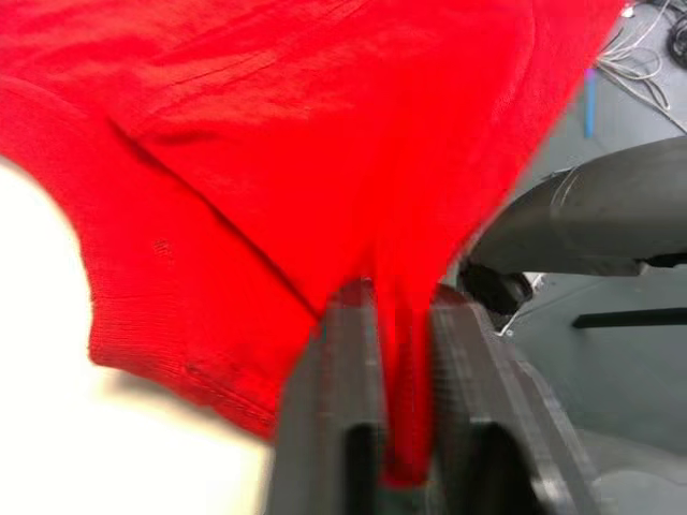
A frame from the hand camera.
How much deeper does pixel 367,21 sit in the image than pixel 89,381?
About 0.041 m

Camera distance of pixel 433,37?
About 0.125 m

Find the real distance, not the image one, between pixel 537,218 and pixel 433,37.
About 0.297 m

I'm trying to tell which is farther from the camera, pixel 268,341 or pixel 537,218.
Pixel 537,218

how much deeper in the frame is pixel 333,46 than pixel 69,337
About 0.034 m

